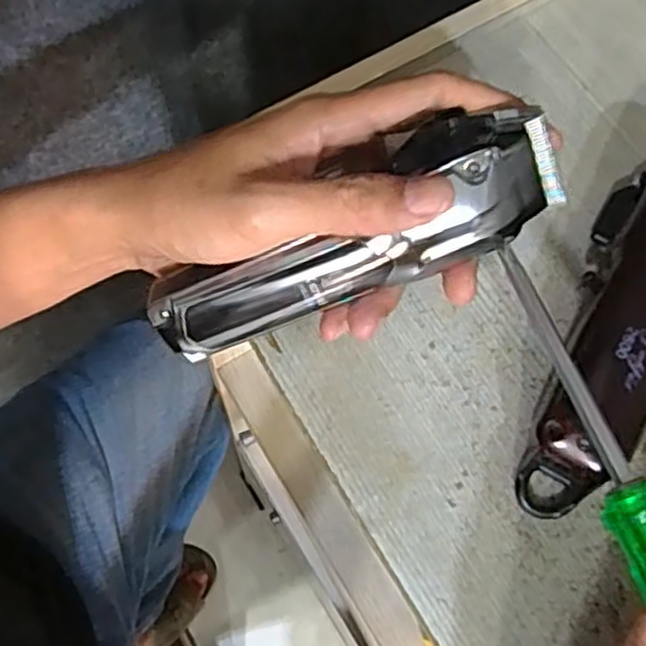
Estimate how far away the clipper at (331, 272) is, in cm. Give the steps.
Opposite edges: (146, 309), (552, 146)
Physical size ≈ 17.3 cm
Apparent size = √((552 - 146)² + (309 - 146)²) = 437 px
Focal length ≈ 750 px
Depth = focal length × physical size / apparent size = 750 × 17.3 / 437 = 29.7 cm
